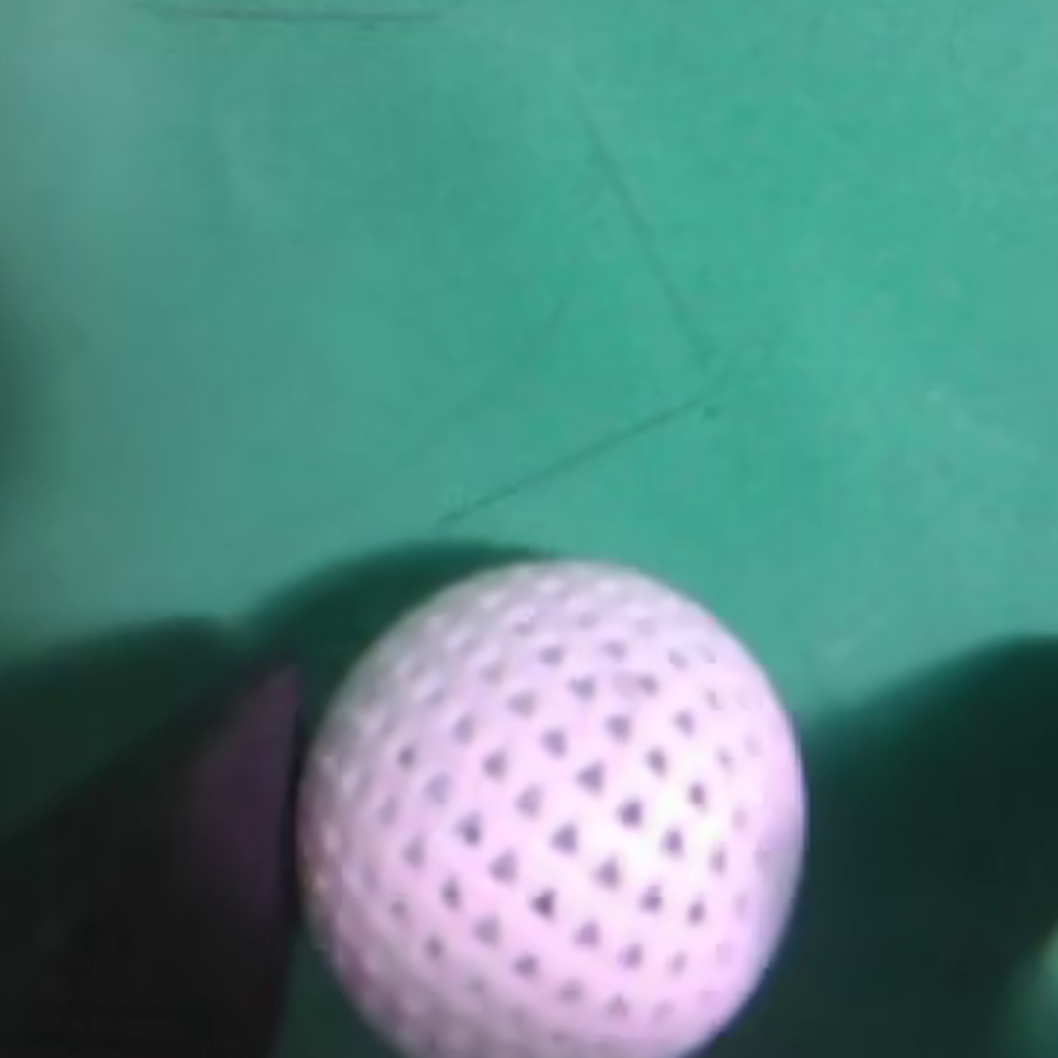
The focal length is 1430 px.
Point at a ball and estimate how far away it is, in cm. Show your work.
Location: (556, 799)
Edges: (302, 822), (805, 822)
Size in the image = 805 − 302 = 503 px
True size ≈ 4.0 cm
Distance from the camera = focal length × true size / size in the image = 1430 × 4.0 / 503 = 11.4 cm
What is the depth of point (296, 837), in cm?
11.3
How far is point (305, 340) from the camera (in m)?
0.140
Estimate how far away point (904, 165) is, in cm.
13.2
